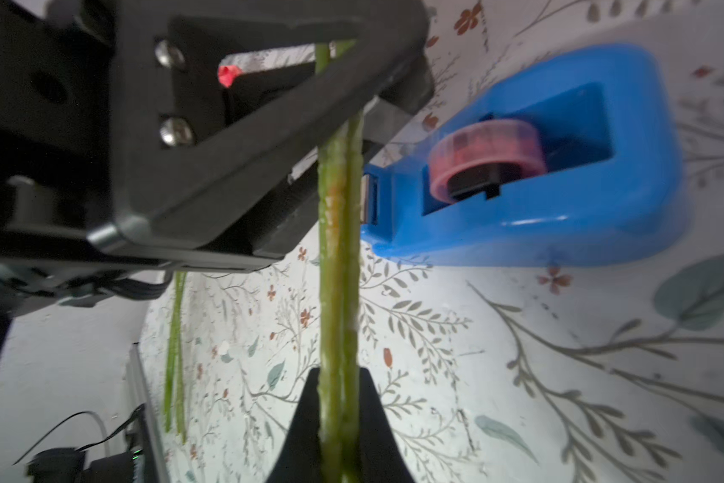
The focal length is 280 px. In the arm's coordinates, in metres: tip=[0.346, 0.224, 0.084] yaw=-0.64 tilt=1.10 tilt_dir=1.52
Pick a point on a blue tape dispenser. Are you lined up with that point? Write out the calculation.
Blue tape dispenser: at (597, 221)
Where the gripper would land if lowered vertically: (447, 372)
Error right in the image ≈ 0.073 m
Error up in the image ≈ 0.042 m
Image right, in the arm's axes = (cos(yaw), sin(yaw)) = (cos(-0.64), sin(-0.64)) = (0.802, -0.597)
Image up, in the arm's axes = (-sin(yaw), cos(yaw)) = (0.597, 0.802)
Move = error right * image right + error up * image up = 0.073 * (0.802, -0.597) + 0.042 * (0.597, 0.802) = (0.084, -0.010) m
Goal = tip + move = (0.346, 0.224) + (0.084, -0.010) = (0.430, 0.214) m
Length of the move = sqrt(0.084^2 + (-0.010)^2) = 0.085 m
Lined up (within 0.02 m)? 0.085 >= 0.02, so no
